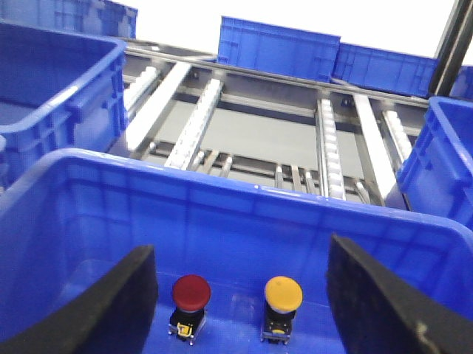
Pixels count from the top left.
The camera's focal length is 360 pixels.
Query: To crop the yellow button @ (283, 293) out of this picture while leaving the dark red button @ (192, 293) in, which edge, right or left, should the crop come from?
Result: right
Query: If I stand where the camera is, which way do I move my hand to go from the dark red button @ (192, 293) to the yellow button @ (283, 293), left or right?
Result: right
